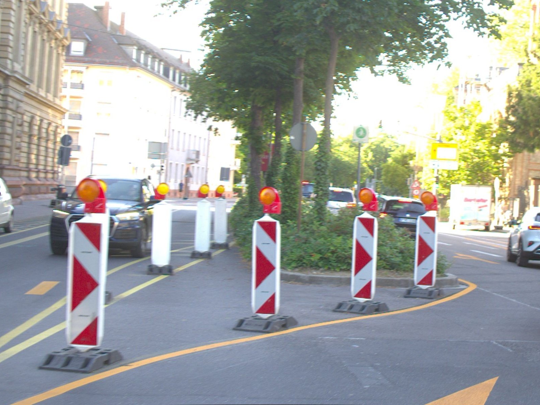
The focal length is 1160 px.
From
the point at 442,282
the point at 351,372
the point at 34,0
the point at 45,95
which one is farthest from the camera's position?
the point at 45,95

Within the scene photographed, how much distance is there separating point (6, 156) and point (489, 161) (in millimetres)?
36603

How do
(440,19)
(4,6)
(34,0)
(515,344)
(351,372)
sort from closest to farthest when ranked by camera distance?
(351,372), (515,344), (440,19), (4,6), (34,0)

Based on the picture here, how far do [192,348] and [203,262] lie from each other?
451 inches

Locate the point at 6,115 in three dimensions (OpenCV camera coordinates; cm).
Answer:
(-1106, -362, 4842)

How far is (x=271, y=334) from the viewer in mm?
12043

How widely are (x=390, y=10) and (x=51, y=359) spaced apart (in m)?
11.6

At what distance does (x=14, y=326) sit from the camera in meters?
11.6

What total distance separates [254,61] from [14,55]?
20.8 m

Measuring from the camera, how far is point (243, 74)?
106 ft

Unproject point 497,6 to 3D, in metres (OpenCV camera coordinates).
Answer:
(4.07, -3.48, 20.70)

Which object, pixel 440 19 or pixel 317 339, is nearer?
pixel 317 339

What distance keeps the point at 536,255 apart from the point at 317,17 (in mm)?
8663

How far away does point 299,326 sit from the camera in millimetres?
12587

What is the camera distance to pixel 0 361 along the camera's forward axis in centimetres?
946

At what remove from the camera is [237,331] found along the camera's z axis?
479 inches

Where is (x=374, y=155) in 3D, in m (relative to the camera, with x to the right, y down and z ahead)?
(2.49, -1.11, 27.63)

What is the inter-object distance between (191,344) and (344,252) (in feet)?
29.0

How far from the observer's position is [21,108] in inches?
1974

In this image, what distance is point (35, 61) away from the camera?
59.6 metres

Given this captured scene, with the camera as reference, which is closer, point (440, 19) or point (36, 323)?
point (36, 323)

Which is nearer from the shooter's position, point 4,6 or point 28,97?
point 4,6

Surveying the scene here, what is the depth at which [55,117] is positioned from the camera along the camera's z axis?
6759 cm
